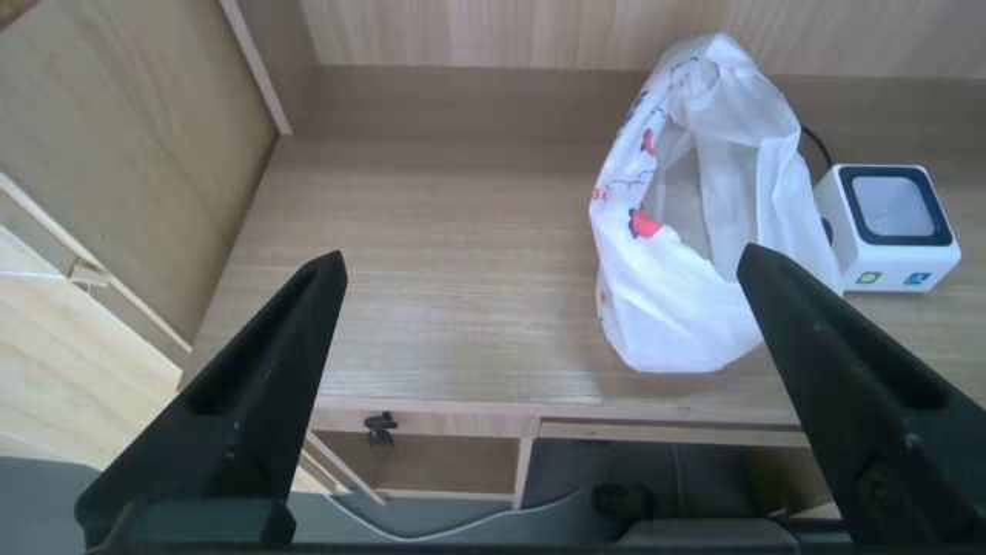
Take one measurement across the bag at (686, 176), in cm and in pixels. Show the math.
Physical size ≈ 29.5 cm
Endpoints: (656, 64), (737, 359)
Size in pixels = √((737 - 656)² + (359 - 64)²) = 306 px
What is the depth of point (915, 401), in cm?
8.4
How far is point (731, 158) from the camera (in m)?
0.544
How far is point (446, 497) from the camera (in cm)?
107.0
